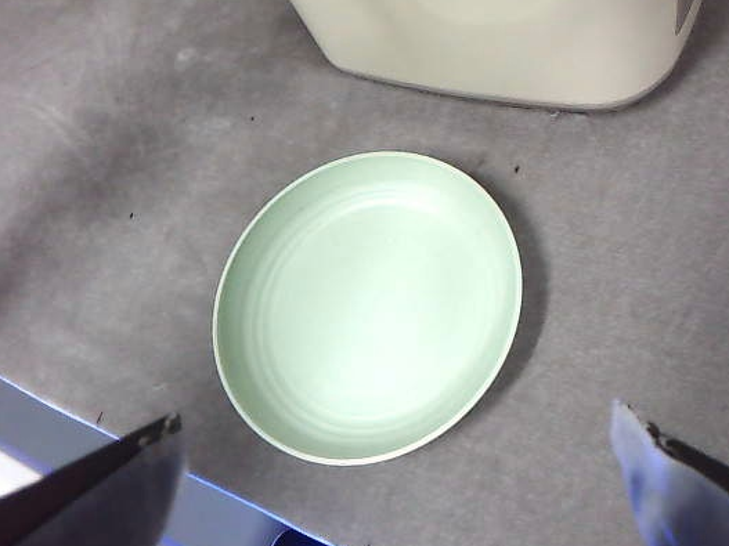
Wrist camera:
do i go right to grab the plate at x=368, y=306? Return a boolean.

False

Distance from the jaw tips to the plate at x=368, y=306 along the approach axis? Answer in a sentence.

Along the gripper's pointing direction, the plate at x=368, y=306 lies ahead of the fingertips by 248 mm.

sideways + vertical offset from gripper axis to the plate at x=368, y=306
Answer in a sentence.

Aligning the claw with the plate at x=368, y=306 in the tool frame takes 23 mm left and 65 mm down.

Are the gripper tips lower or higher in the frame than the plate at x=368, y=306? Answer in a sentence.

In the frame, the gripper tips appear lower than the plate at x=368, y=306.

